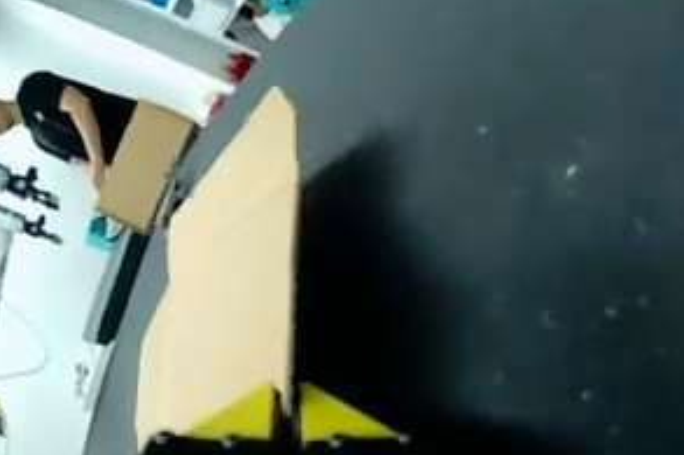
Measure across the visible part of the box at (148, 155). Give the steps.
Real span ≈ 34.2 cm
Opposite edges: (120, 221), (168, 110)
Apparent span = √((168 - 120)² + (221 - 110)²) = 121 px
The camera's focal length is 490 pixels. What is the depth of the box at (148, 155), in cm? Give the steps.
Depth = focal length × real span / apparent span = 490 × 34.2 / 121 = 138.5 cm
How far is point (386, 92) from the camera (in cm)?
20.8
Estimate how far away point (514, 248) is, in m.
0.109
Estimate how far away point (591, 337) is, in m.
0.079
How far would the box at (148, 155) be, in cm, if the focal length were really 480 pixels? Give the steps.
Depth = focal length × real span / apparent span = 480 × 34.2 / 121 = 135.7 cm
